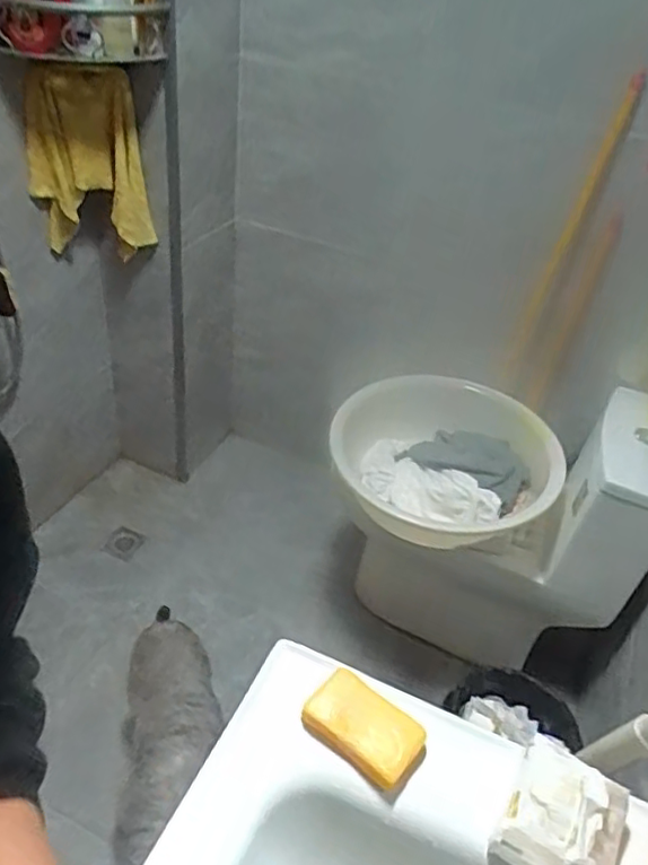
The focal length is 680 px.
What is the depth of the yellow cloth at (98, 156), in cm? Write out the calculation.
Endpoints: (90, 66), (124, 261)
Real span ≈ 43.7 cm
Span in the image = √((124 − 90)² + (261 − 66)²) = 198 px
Depth = focal length × real span / span in the image = 680 × 43.7 / 198 = 150.1 cm
